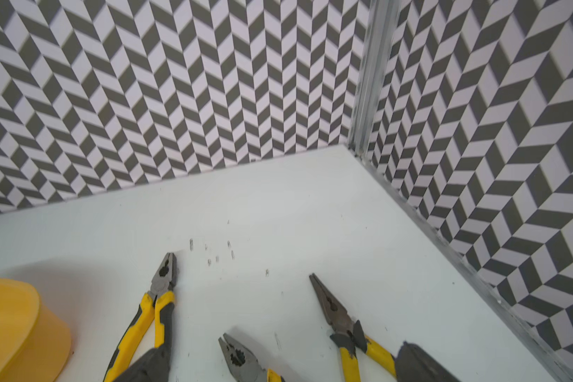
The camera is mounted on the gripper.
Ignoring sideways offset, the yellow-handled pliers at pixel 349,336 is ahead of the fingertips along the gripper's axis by 98 mm.
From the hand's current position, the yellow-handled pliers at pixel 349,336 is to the right.
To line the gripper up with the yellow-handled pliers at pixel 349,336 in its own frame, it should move 81 mm right and 114 mm down.
